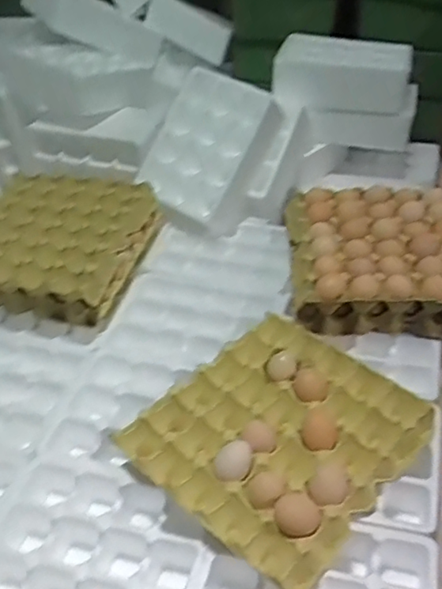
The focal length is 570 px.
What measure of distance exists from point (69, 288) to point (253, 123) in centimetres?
43.4

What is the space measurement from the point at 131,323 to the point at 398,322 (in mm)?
406

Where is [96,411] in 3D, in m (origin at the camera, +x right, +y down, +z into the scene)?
(-0.170, 0.160, 0.777)

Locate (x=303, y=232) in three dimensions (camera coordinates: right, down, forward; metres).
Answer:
(0.133, -0.098, 0.927)

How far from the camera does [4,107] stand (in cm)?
120.9

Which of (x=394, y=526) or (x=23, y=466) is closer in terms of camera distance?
(x=394, y=526)

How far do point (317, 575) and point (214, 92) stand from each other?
830 millimetres

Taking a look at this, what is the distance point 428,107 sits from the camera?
1.296m

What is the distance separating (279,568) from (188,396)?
0.253 meters

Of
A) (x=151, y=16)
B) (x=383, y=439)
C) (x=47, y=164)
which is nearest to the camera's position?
(x=383, y=439)

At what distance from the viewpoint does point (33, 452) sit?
72.4cm

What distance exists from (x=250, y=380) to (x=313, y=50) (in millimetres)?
815

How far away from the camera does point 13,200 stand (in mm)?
1067

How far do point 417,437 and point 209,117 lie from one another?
0.694 m

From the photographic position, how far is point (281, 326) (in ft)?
2.636

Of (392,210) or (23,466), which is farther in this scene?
(392,210)

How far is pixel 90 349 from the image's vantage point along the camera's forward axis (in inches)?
33.39

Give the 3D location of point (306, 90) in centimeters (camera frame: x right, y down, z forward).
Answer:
(16.0, -37.7, 109.6)

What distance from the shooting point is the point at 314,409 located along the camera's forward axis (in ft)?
2.238

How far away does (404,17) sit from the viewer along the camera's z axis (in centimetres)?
138.2

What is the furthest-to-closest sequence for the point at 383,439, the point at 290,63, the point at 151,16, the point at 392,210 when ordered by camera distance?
the point at 151,16, the point at 290,63, the point at 392,210, the point at 383,439

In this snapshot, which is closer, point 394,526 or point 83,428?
point 394,526

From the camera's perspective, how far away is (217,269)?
1004mm
